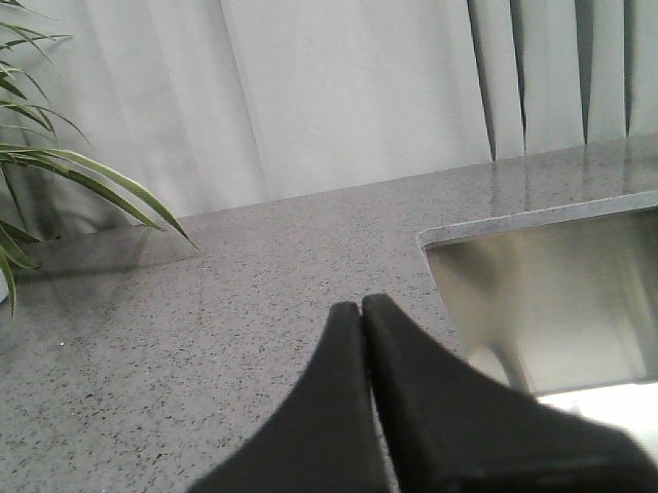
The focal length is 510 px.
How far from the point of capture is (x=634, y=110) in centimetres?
57.0

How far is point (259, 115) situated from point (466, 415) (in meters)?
0.575

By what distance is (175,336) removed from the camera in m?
0.374

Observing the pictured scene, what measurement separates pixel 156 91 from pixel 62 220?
0.733 ft

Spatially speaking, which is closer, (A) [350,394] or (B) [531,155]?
(A) [350,394]

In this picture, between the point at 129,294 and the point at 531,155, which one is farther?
the point at 531,155

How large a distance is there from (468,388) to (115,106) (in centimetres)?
62.3

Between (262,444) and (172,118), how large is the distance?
59.5 centimetres

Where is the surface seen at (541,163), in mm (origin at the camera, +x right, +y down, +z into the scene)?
(244, -63, 551)

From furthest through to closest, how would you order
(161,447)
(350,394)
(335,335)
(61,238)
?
(61,238), (161,447), (335,335), (350,394)

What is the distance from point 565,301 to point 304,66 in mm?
371

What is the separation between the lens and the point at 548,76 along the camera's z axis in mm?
566

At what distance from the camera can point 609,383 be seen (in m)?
0.490

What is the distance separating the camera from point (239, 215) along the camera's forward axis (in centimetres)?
58.3

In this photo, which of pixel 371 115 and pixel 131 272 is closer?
pixel 131 272

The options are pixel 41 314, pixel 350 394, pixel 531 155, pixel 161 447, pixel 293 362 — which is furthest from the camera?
pixel 531 155

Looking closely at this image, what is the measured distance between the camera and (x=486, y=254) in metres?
0.458

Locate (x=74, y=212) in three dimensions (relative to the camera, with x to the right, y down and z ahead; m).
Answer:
(-0.316, -0.013, 0.673)

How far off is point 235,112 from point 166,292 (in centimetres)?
25.5

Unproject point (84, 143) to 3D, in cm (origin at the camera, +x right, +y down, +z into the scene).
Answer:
(-28.6, -9.8, 63.6)

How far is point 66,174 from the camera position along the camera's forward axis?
60.1cm

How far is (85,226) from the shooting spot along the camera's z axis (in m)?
0.680

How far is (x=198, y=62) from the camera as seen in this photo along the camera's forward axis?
0.590 metres
